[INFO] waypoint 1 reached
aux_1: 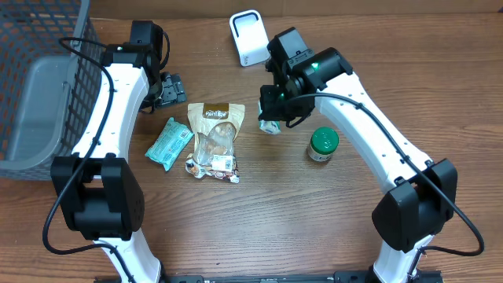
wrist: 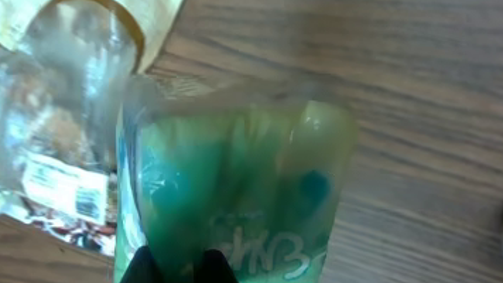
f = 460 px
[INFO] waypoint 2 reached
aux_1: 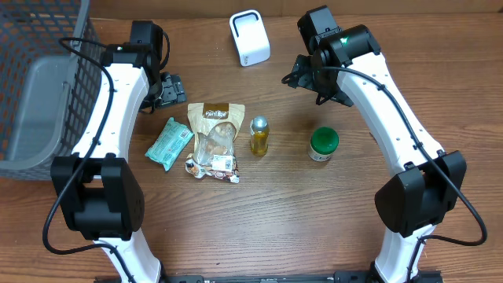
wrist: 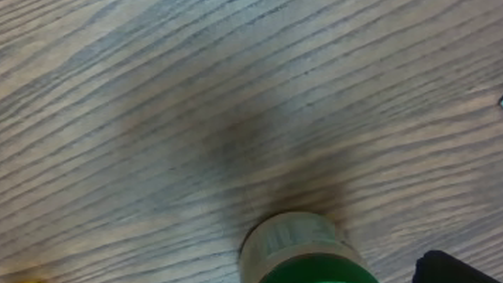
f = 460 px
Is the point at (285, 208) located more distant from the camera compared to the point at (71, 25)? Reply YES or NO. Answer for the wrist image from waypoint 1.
NO.
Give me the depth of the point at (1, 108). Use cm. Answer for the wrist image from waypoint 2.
24.8 centimeters.
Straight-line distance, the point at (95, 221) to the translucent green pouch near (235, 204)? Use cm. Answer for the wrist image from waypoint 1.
19.5 centimeters.
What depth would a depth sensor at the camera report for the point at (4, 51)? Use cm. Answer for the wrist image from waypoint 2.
24.2 centimeters.
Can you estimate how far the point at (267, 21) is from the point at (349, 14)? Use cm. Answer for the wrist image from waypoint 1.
4.0 centimeters.
